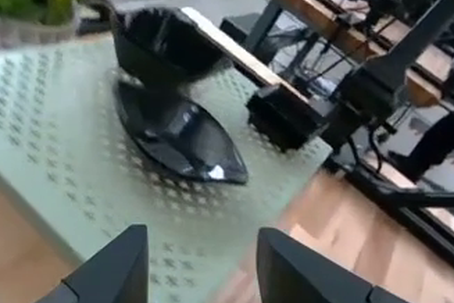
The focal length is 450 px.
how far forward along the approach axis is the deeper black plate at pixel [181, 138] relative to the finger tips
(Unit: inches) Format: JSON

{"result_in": 7.5}

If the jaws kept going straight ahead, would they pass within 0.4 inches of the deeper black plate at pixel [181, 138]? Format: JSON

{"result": false}

